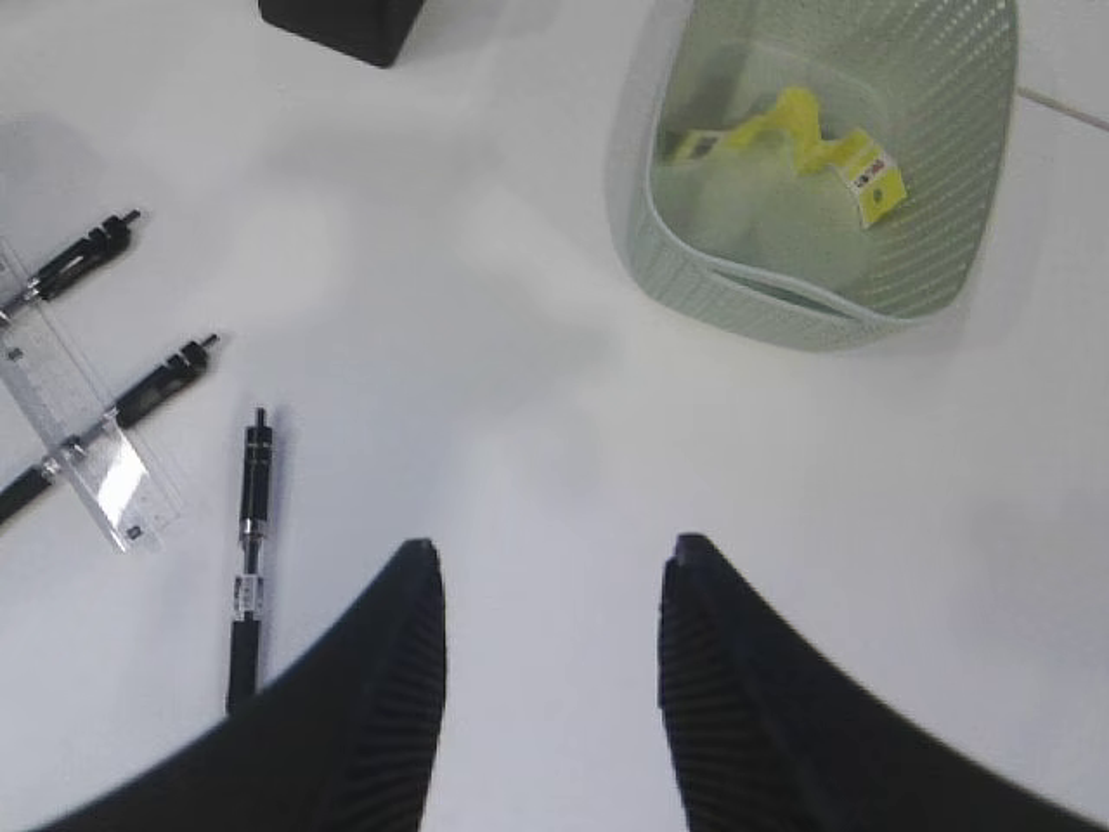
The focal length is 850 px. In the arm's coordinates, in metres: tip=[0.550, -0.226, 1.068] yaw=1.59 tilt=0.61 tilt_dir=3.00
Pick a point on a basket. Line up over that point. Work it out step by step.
Basket: pixel (733, 226)
Where the gripper would land: (473, 544)
Gap right in the image ≈ 0.137 m
Gap up in the image ≈ 0.165 m
Image right, in the arm's axes = (cos(yaw), sin(yaw)) = (cos(1.59), sin(1.59)) = (-0.019, 1.000)
Image up, in the arm's axes = (-sin(yaw), cos(yaw)) = (-1.000, -0.019)
Move = gap right × image right + gap up × image up = 0.137 × (-0.019, 1.000) + 0.165 × (-1.000, -0.019) = (-0.168, 0.134) m
New position = tip + move = (0.550, -0.226) + (-0.168, 0.134) = (0.382, -0.092) m
Distance to move = √((-0.168)² + 0.134²) = 0.215 m
Already lined up (within 0.02 m)? 0.215 ≥ 0.02, so no
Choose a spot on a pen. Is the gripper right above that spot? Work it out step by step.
Pen: pixel (260, 434)
Where the gripper would land: (473, 544)
Gap right in the image ≈ -0.095 m
Gap up in the image ≈ 0.050 m
Image right, in the arm's axes = (cos(yaw), sin(yaw)) = (cos(1.59), sin(1.59)) = (-0.019, 1.000)
Image up, in the arm's axes = (-sin(yaw), cos(yaw)) = (-1.000, -0.019)
Move = gap right × image right + gap up × image up = -0.095 × (-0.019, 1.000) + 0.050 × (-1.000, -0.019) = (-0.048, -0.096) m
New position = tip + move = (0.550, -0.226) + (-0.048, -0.096) = (0.502, -0.322) m
Distance to move = √((-0.048)² + (-0.096)²) = 0.107 m
Lined up (within 0.02 m)? 0.107 ≥ 0.02, so no
